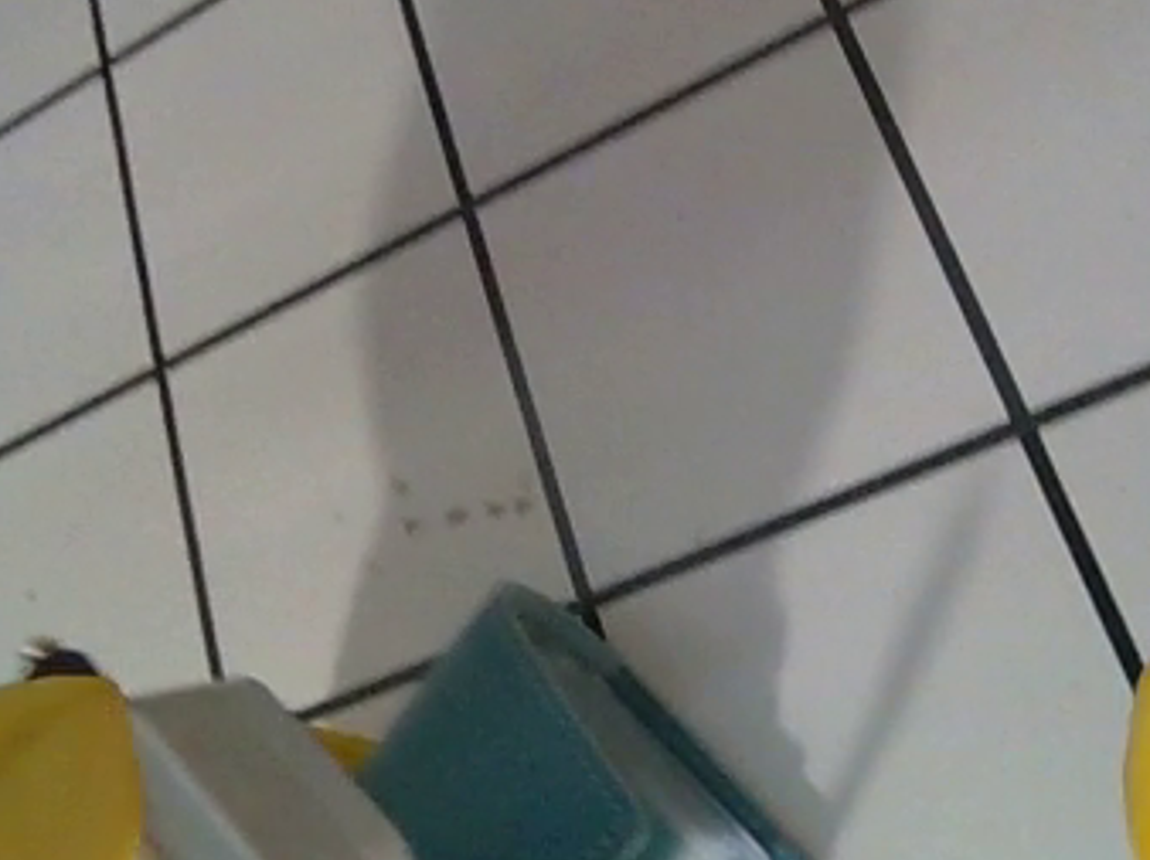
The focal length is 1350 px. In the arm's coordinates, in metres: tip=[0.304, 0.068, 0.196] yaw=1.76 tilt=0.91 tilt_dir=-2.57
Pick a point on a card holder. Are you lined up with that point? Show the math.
Card holder: at (546, 797)
Going straight down, the gripper lands at: (1044, 738)
Gap right in the picture ~ -0.079 m
Gap up in the picture ~ -0.008 m
Picture right, in the arm's axes = (cos(yaw), sin(yaw)) = (cos(1.76), sin(1.76)) = (-0.188, 0.982)
Picture up, in the arm's axes = (-sin(yaw), cos(yaw)) = (-0.982, -0.188)
Move = gap right * picture right + gap up * picture up = -0.079 * (-0.188, 0.982) + (-0.008) * (-0.982, -0.188) = (0.023, -0.076) m
Goal = tip + move = (0.304, 0.068) + (0.023, -0.076) = (0.327, -0.008) m
Length of the move = sqrt(0.023**2 + (-0.076)**2) = 0.079 m
Lined up (within 0.02 m)? 0.079 >= 0.02, so no
